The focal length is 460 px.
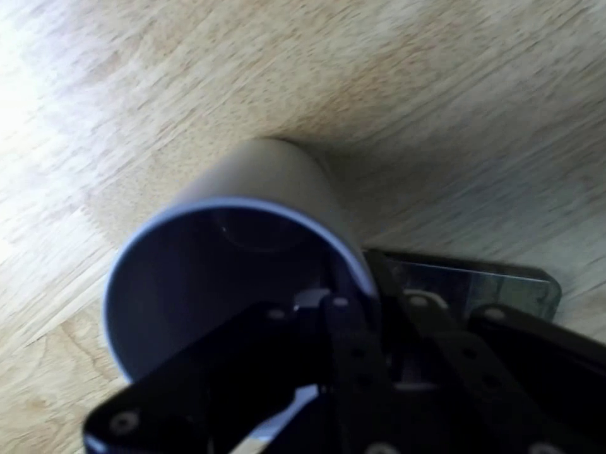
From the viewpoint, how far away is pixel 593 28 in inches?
9.05

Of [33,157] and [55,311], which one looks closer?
[33,157]

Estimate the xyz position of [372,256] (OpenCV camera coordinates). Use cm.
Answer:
(2.4, 1.0, 16.3)

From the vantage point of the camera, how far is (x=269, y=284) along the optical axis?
23.5cm

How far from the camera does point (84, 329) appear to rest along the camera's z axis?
28.5 cm

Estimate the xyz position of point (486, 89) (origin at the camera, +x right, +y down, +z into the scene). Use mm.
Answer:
(91, -69, 239)

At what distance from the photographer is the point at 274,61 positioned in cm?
23.2

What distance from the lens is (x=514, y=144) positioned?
0.815 ft

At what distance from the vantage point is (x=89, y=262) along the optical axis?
0.881ft

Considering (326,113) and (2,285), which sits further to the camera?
(2,285)

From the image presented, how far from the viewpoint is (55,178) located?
0.823 feet

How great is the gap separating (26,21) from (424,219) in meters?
0.23

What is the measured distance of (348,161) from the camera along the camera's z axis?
0.25 meters

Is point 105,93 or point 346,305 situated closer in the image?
point 346,305

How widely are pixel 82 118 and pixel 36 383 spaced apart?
18.4cm

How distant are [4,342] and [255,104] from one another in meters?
0.22

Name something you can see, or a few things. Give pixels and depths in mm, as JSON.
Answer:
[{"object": "mug", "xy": [219, 272], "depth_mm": 224}]

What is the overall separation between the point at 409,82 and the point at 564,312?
16.6cm
